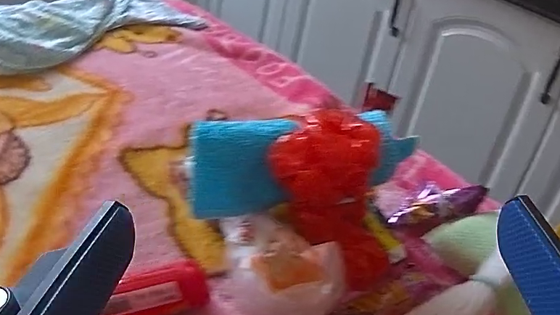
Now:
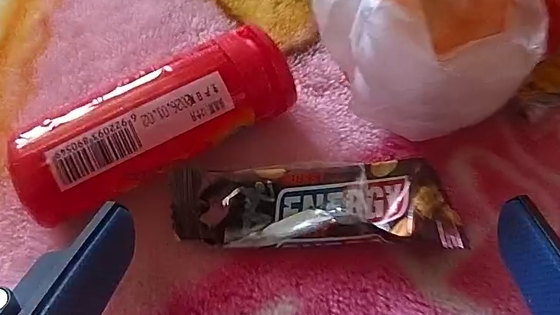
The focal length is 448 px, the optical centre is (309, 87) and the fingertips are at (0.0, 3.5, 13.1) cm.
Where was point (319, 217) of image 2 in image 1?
out of view
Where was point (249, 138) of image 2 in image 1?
out of view
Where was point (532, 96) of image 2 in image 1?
[348, 313]
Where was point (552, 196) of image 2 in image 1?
out of view
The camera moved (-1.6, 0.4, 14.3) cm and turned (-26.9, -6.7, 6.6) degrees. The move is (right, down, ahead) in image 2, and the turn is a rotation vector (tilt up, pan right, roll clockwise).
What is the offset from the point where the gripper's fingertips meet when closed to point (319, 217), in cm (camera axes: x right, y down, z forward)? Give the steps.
Match in image 1: out of view, so can't triangulate
Estimated depth ≈ 12.1 cm
Right of the camera = (x − centre x) × depth / focal length = (319 − 309) × 12.1 / 448 = 0.3 cm
Down from the camera = (y − centre y) × depth / focal length = (217 − 87) × 12.1 / 448 = 3.5 cm
From the fingertips = (right, down, depth) − fingertips = (0.3, 3.5, 12.1) − (0.0, 3.5, 13.1) = (0.3, 0.0, -1.0) cm
Would the fingertips close on that exact spot? yes
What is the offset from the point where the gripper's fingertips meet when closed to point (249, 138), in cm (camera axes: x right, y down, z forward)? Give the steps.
Match in image 1: out of view, so can't triangulate
Estimated depth ≈ 14.8 cm
Right of the camera = (x − centre x) × depth / focal length = (249 − 309) × 14.8 / 448 = -2.0 cm
Down from the camera = (y − centre y) × depth / focal length = (138 − 87) × 14.8 / 448 = 1.7 cm
From the fingertips = (right, down, depth) − fingertips = (-2.0, 1.7, 14.8) − (0.0, 3.5, 13.1) = (-2.0, -1.8, 1.7) cm
Would the fingertips close on that exact spot? no
